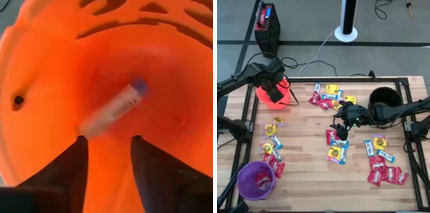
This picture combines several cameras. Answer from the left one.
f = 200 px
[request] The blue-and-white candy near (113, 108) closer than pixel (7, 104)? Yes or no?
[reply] No.
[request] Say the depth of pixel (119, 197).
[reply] 16.0 cm.
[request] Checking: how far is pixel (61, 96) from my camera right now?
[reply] 19.3 cm.
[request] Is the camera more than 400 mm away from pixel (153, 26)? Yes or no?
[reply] No.
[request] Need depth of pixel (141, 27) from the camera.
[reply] 19.2 cm.
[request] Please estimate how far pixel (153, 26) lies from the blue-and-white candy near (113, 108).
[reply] 9.2 cm.
